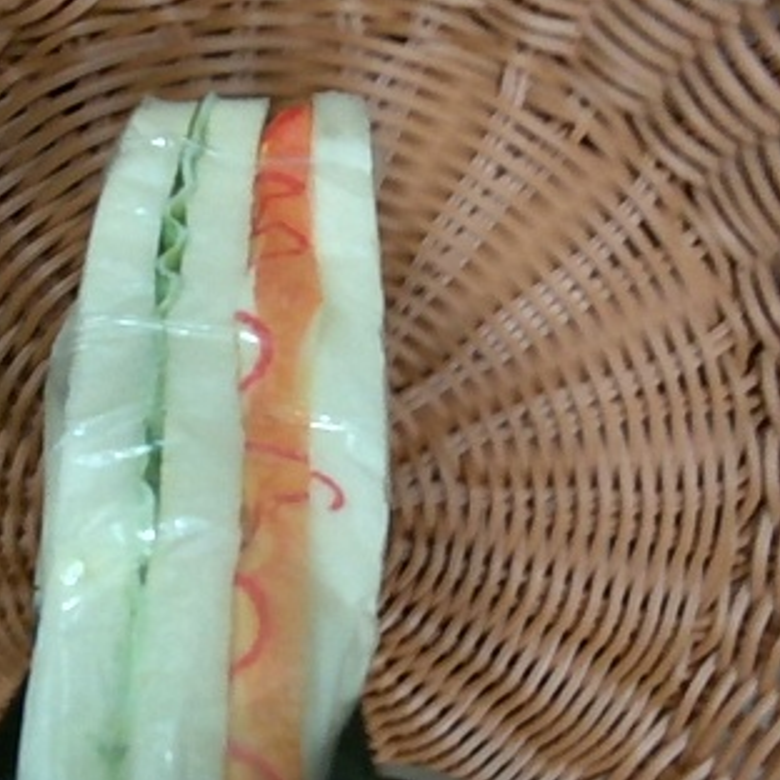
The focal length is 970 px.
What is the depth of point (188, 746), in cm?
12.2
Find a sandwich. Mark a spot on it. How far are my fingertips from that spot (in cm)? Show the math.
Where the fingertips would meet: at (194, 718), depth: about 16.3 cm
Sandwich: at (211, 546), depth: about 13.4 cm
Ahead = object depth - fingertip depth = 13.4 - 16.3 = -2.9 cm
Right of the fingertips: about 0.4 cm
Down from the fingertips: about -3.3 cm
Straight-line distance = sqrt(ahead^2 + right^2 + down^2) = sqrt((-2.9)^2 + 0.4^2 + (-3.3)^2) = 4.4 cm
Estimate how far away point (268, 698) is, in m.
0.127
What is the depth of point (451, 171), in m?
0.203
